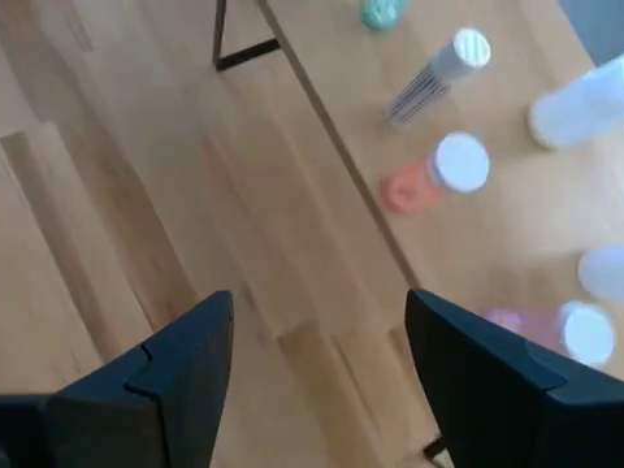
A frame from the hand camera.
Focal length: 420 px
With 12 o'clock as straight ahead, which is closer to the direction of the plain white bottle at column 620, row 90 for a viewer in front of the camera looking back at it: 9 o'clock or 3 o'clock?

9 o'clock

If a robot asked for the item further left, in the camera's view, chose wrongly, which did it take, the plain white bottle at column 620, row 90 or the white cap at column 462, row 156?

the plain white bottle

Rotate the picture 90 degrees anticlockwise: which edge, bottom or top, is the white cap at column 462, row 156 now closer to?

top

